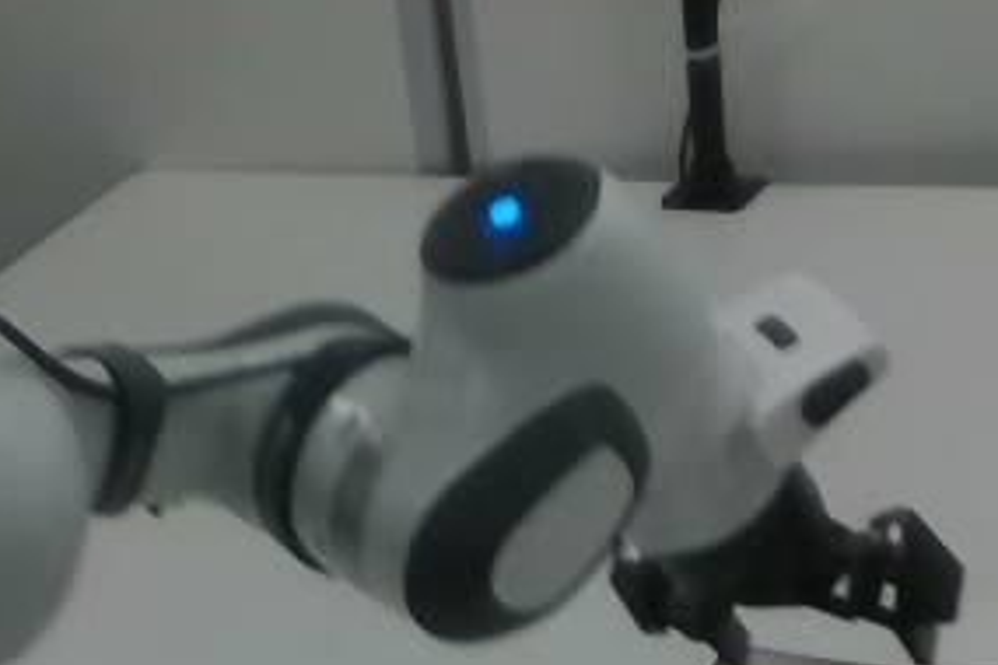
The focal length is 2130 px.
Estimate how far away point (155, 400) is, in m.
0.804
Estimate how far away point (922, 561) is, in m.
0.917
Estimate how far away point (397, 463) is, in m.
0.778
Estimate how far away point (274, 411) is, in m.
0.830
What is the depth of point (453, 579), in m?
0.774
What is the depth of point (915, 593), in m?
0.917
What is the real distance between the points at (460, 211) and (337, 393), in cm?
8.4
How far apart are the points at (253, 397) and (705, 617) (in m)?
0.266
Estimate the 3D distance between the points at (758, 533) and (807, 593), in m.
0.067
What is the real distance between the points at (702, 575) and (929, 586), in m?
0.102
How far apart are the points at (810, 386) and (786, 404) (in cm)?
1.3
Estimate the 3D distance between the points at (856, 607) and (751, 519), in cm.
9.2
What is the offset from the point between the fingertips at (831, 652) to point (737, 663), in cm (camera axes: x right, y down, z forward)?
-4.2, 0.5, 1.6
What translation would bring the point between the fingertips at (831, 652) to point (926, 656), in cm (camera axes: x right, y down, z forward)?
3.3, 0.1, -3.9
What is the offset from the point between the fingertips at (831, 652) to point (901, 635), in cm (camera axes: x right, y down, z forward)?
1.7, -0.8, -5.6
